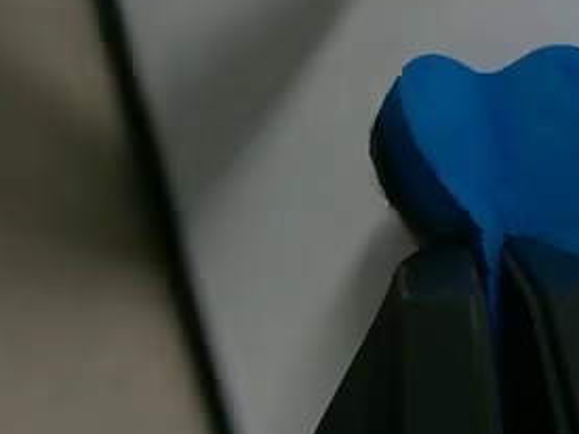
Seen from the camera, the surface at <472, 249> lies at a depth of 9.5 centimeters.
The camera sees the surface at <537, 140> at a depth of 10.3 centimeters.
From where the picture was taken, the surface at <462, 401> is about 6.6 centimeters away.
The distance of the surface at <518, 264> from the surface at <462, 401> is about 2.1 centimeters.
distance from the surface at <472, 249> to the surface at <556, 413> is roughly 3.2 centimeters
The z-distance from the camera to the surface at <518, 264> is 8.2 centimeters.
